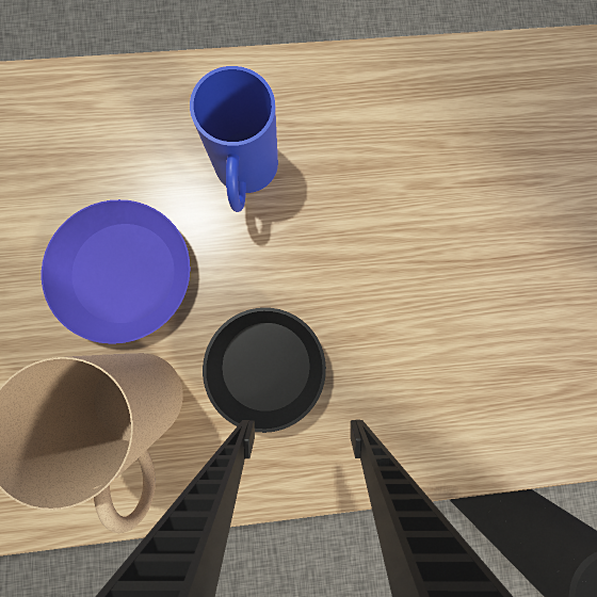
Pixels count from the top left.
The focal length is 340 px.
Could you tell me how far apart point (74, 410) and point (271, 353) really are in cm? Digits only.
18.1
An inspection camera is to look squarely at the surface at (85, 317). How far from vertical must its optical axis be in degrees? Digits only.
33
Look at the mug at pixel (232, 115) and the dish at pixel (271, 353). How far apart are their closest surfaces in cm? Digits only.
9.1
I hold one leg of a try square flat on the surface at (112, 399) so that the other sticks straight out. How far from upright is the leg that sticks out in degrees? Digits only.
0
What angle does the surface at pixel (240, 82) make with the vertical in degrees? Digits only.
0
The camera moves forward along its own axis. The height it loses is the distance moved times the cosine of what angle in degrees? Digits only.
6
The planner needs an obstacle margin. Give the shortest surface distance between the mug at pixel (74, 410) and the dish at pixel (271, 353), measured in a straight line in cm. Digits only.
2.8
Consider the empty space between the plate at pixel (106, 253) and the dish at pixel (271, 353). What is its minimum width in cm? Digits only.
4.8
